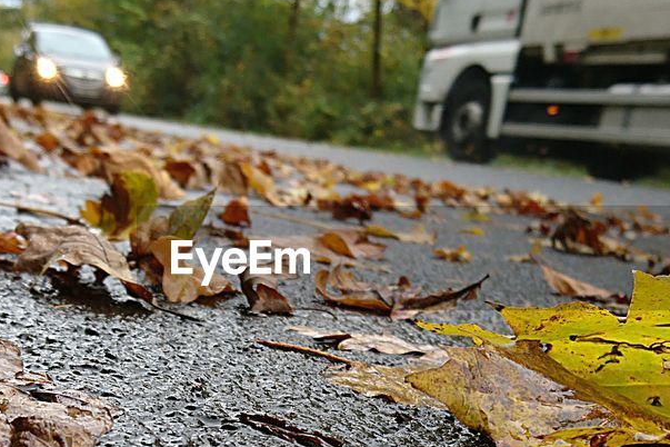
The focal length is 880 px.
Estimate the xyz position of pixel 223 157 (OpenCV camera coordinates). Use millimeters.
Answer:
(-488, -289, 3910)

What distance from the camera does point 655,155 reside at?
10484 mm

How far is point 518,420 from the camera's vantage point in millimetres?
748

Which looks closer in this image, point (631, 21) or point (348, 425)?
point (348, 425)

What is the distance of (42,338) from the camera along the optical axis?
95cm

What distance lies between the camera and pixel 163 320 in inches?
44.1

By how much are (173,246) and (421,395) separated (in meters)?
0.51

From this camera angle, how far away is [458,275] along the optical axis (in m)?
1.99

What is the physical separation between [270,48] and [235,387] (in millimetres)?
22787

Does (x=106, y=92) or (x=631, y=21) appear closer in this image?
(x=631, y=21)

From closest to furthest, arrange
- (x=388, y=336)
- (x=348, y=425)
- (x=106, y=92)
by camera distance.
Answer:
(x=348, y=425)
(x=388, y=336)
(x=106, y=92)

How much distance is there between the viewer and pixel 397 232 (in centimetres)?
257

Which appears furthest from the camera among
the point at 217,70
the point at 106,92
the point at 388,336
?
the point at 217,70

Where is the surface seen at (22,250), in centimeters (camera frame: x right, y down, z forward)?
(-46, 4, 132)

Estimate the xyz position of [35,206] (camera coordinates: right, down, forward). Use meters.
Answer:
(-0.76, -0.04, 2.25)

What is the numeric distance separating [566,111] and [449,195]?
230 inches

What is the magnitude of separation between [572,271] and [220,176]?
51.4 inches

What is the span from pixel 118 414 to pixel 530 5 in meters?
10.2

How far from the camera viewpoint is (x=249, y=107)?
2209 cm

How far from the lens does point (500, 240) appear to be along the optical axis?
9.40 feet

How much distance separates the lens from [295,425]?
2.55 ft

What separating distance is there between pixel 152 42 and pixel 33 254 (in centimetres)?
2601

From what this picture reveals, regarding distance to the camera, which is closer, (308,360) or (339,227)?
(308,360)
